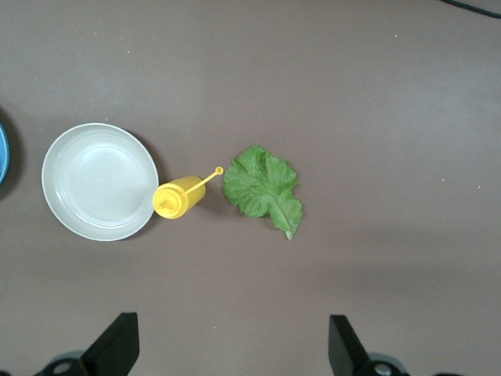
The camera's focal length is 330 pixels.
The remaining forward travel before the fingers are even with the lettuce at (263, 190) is 39 cm.
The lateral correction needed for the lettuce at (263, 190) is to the right.
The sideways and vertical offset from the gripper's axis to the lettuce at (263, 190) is 2 cm right and 4 cm up.
